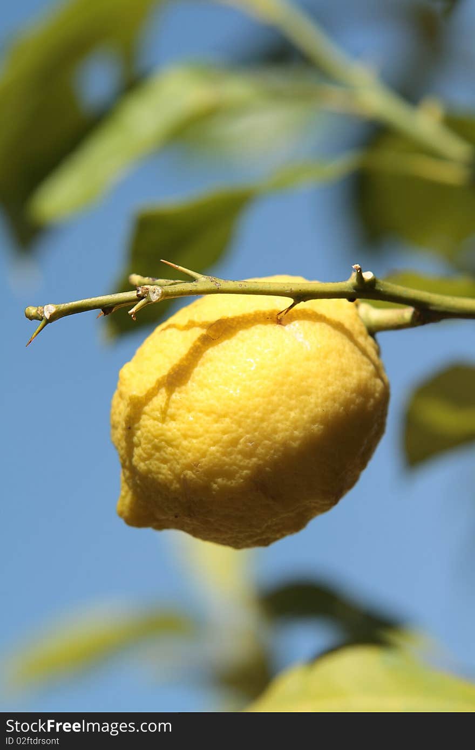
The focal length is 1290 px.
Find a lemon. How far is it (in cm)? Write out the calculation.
Position in the image: (247, 417)
Edge pixels: (121, 492), (375, 343)
Apparent size = √((375 − 121)² + (492 − 343)²) = 294 px
Physical size ≈ 7.7 cm
Distance = focal length × physical size ÷ apparent size = 1290 × 7.7 ÷ 294 = 33.8 cm
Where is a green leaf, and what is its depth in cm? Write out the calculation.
Position in the image: (159, 127)
Edge pixels: (31, 203), (307, 73)
Apparent size = √((307 − 31)² + (203 − 73)²) = 305 px
Physical size ≈ 10.9 cm
Distance = focal length × physical size ÷ apparent size = 1290 × 10.9 ÷ 305 = 46.1 cm
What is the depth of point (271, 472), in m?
0.330
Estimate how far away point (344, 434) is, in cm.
33.5
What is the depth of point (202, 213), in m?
0.391
